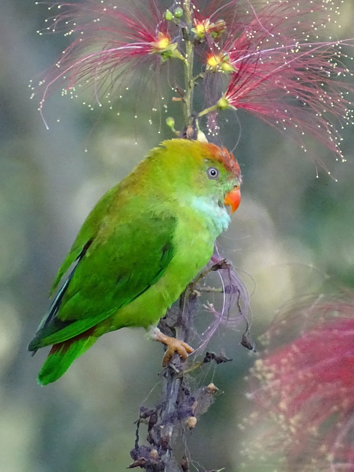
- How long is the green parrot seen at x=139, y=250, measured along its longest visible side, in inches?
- around 5.0 in
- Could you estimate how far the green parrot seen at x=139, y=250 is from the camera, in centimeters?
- around 28.7 cm
